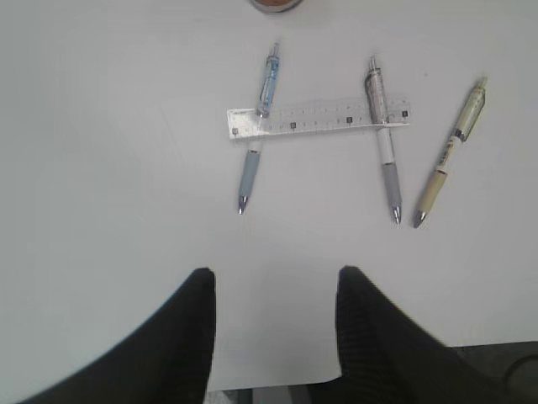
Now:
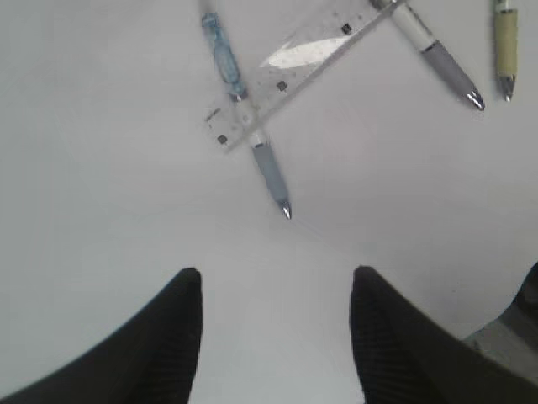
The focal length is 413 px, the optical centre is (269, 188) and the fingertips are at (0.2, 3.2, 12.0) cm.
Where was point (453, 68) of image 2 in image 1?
[395, 185]
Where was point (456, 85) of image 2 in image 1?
[391, 197]
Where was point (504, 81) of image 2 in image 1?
[418, 215]
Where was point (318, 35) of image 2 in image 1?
[331, 111]
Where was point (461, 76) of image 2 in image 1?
[397, 193]
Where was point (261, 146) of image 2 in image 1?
[254, 152]
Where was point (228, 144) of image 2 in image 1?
[236, 136]
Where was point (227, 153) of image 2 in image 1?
[232, 142]
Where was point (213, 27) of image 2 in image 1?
[274, 65]
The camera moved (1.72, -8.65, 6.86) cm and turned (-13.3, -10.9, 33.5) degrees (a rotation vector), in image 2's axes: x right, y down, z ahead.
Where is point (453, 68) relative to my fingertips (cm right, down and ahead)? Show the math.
Match in image 1: (395, 185)
Lens distortion: small
Corrected for the turn = (395, 185) rotated by (13.3, 10.9, -33.5) degrees = (436, -16)
Parallax in y = -16 − 68 = -84 px
Pixels from centre = -16 − 188 = -204 px
Depth = (focal length × move down − pixels from centre × move ahead) ÷ parallax = (413 × (-8.65) − (-204) × 6.86) ÷ (-84) = (-3572.45 − (-1399.44)) ÷ (-84) = -2173.01 ÷ (-84) = 25.9 cm
Right of the camera = (x − centre x) × depth ÷ focal length = (453 − 269) × 25.9 ÷ 413 = 11.5 cm
Down from the camera = (y − centre y) × depth ÷ focal length = (68 − 188) × 25.9 ÷ 413 = -7.5 cm
Offset = (right, down, depth) − fingertips = (11.5, -7.5, 25.9) − (0.2, 3.2, 12.0) = (11.3, -10.7, 13.9) cm
Between the fingers? no
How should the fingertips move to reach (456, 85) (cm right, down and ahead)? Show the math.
Match in image 1: (391, 197)
Lens distortion: small
Corrected for the turn = (391, 197) rotated by (13.3, 10.9, -33.5) degrees = (439, -1)
Parallax in y = -1 − 85 = -86 px
Pixels from centre = -1 − 188 = -189 px
Depth = (focal length × move down − pixels from centre × move ahead) ÷ parallax = (413 × (-8.65) − (-189) × 6.86) ÷ (-86) = (-3572.45 − (-1296.54)) ÷ (-86) = -2275.91 ÷ (-86) = 26.5 cm
Right of the camera ≈ 11.8 cm
Down from the camera ≈ -6.5 cm
Offset = (right, down, depth) − fingertips = (11.8, -6.5, 26.5) − (0.2, 3.2, 12.0) = (11.6, -9.7, 14.5) cm
Between the fingers? no
